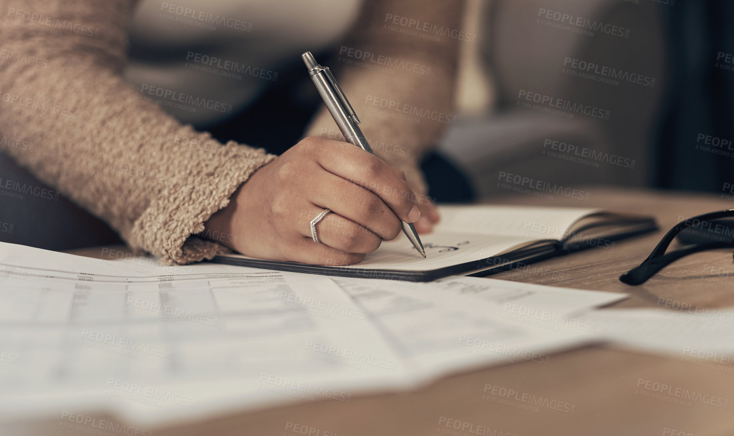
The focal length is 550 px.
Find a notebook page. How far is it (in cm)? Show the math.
Location: (437, 251)
Edges: (334, 268), (532, 240)
Span in the image = √((532 - 334)² + (268 - 240)²) = 200 px
Real span ≈ 11.6 cm
Distance = focal length · real span / span in the image = 550 · 11.6 / 200 = 31.9 cm
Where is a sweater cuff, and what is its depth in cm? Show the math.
Location: (196, 207)
Edges: (152, 253), (253, 148)
Span in the image = √((253 - 152)² + (253 - 148)²) = 146 px
Real span ≈ 8.1 cm
Distance = focal length · real span / span in the image = 550 · 8.1 / 146 = 30.5 cm
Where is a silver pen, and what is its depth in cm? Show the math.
Location: (347, 121)
Edges: (307, 51), (424, 256)
Span in the image = √((424 - 307)² + (256 - 51)²) = 236 px
Real span ≈ 12.8 cm
Distance = focal length · real span / span in the image = 550 · 12.8 / 236 = 29.8 cm
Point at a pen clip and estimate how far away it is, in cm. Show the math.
Location: (341, 95)
Edges: (324, 66), (359, 123)
Span in the image = √((359 - 324)² + (123 - 66)²) = 67 px
Real span ≈ 3.7 cm
Distance = focal length · real span / span in the image = 550 · 3.7 / 67 = 30.4 cm
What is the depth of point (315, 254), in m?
0.29
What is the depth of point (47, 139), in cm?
34.6
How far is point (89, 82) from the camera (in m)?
0.35
